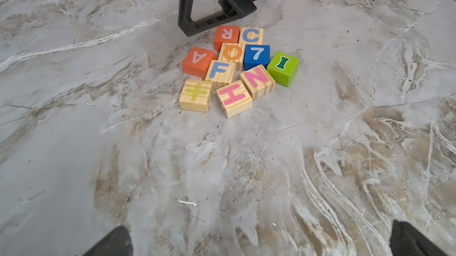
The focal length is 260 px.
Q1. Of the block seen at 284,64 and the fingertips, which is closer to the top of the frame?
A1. the block seen at 284,64

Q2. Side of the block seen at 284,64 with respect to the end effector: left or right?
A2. right

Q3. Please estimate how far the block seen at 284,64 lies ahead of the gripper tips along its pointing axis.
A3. 8.4 inches

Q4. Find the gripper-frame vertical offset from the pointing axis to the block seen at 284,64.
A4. down 0.8 inches

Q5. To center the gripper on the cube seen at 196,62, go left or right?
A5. left

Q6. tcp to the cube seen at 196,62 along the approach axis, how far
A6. 8.7 inches

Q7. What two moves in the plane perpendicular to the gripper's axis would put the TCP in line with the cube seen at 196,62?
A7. left 3.0 inches; down 0.9 inches

